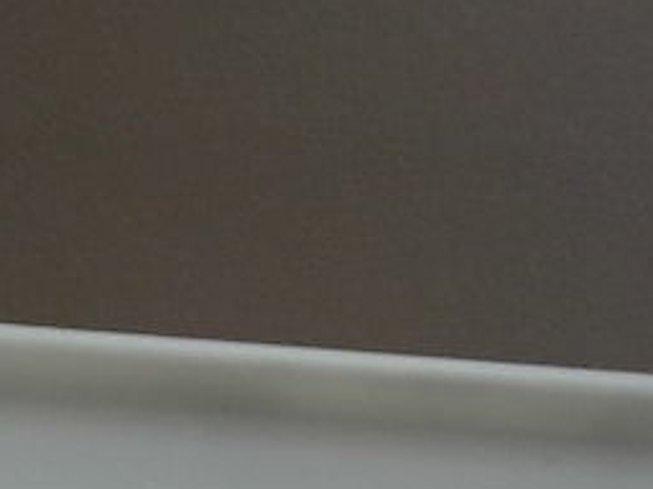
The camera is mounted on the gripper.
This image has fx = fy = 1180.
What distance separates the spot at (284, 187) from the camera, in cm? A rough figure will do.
17 centimetres
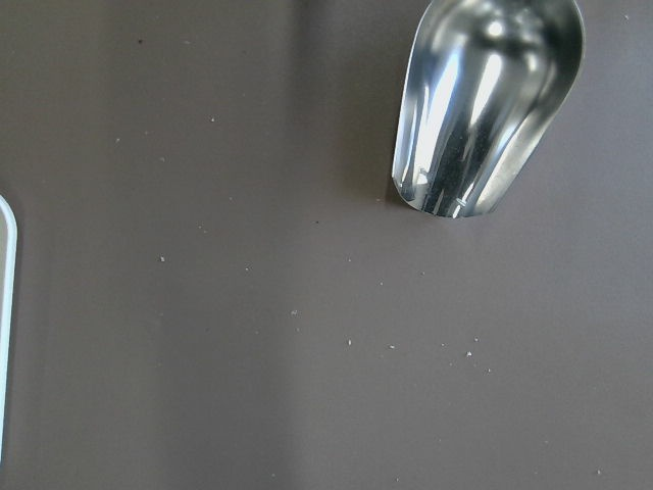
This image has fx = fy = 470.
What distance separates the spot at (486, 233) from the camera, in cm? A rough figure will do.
32 centimetres
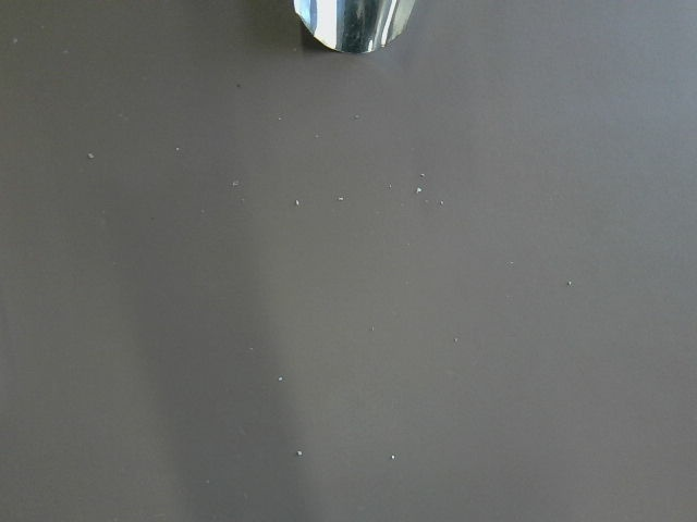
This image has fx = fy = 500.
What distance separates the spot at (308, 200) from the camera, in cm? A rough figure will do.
34 centimetres
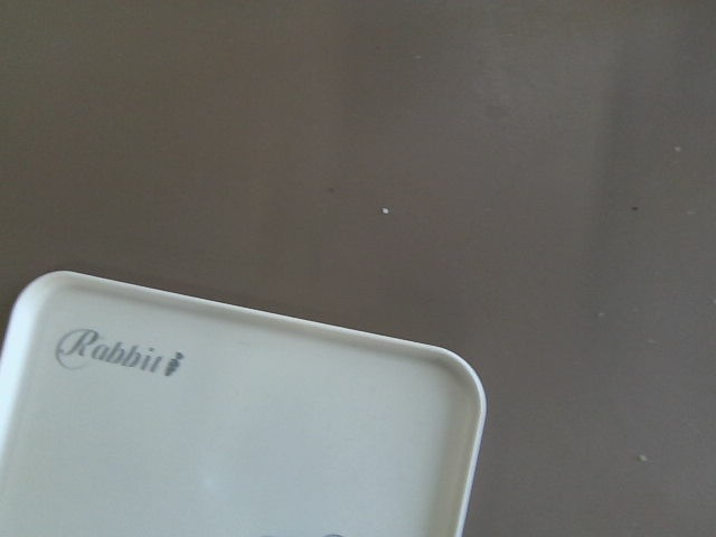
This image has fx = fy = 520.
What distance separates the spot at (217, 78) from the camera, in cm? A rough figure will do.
35 centimetres
